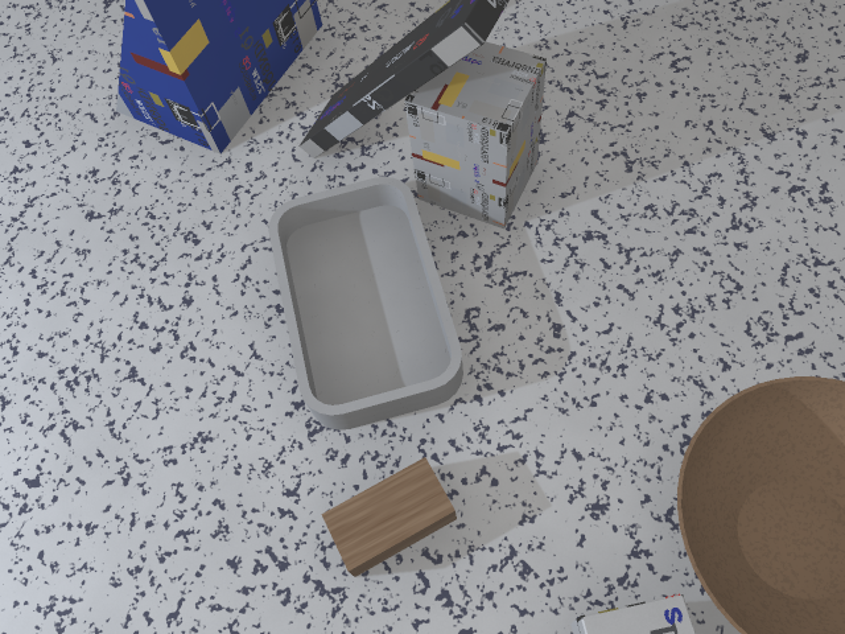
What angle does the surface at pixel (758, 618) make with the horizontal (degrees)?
47
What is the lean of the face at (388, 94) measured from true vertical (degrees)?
0
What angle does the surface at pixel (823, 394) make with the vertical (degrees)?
26
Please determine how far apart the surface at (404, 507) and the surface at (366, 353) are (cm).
9.8
